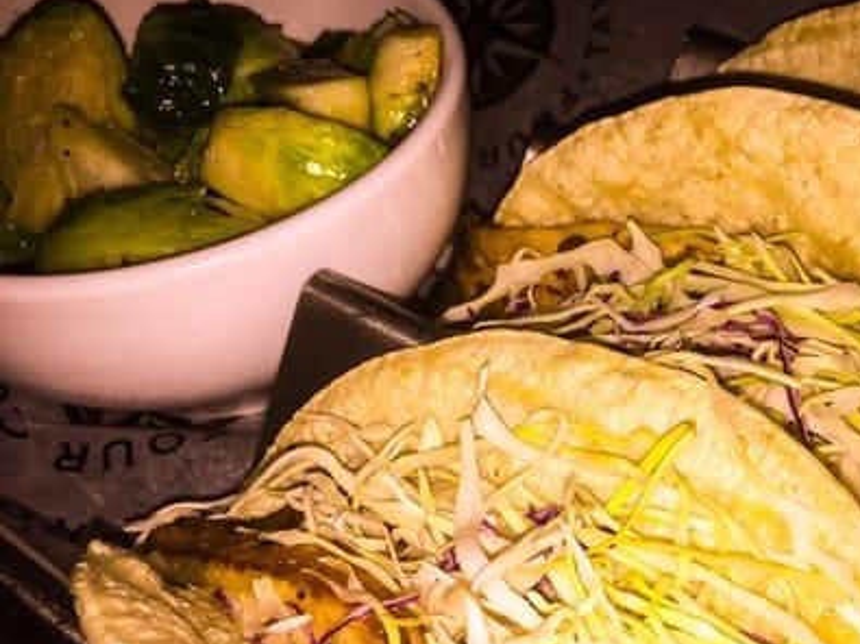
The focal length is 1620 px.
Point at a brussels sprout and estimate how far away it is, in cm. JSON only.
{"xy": [136, 227], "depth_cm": 30.9}
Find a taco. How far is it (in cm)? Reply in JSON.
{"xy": [826, 205], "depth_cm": 31.1}
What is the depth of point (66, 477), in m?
0.347
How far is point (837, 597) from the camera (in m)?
0.249
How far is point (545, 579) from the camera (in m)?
0.264
